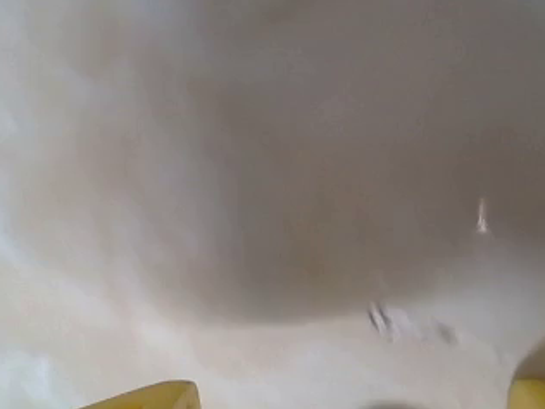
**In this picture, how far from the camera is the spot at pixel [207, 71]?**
The camera sees the spot at pixel [207, 71] at a depth of 3.3 inches.

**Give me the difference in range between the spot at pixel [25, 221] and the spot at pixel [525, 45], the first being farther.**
The distance from the camera to the spot at pixel [25, 221] exceeds that to the spot at pixel [525, 45] by 2.0 inches.

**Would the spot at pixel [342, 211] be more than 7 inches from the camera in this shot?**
no

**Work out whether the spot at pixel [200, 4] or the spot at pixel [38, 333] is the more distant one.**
Checking the spot at pixel [200, 4] against the spot at pixel [38, 333], the farther from the camera turns out to be the spot at pixel [38, 333].

